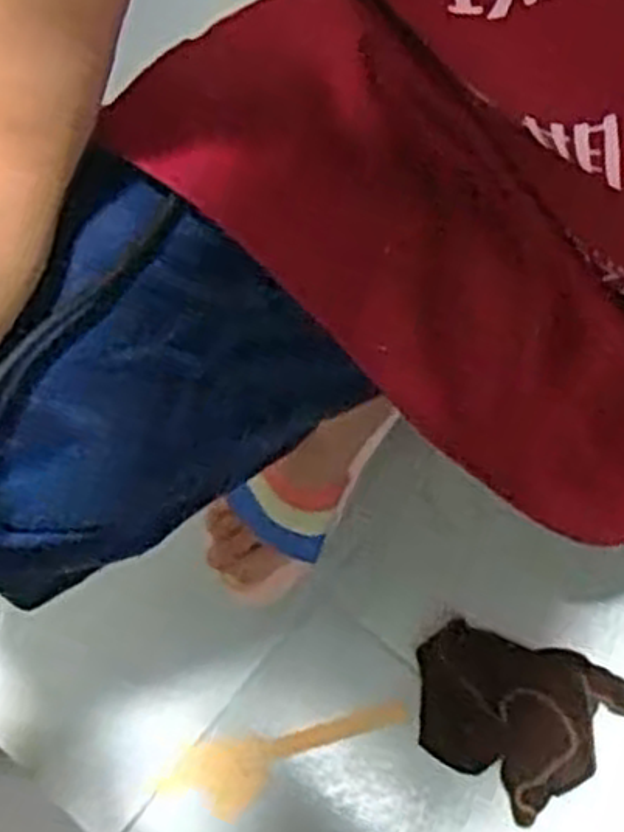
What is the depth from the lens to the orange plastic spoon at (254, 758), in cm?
79.3
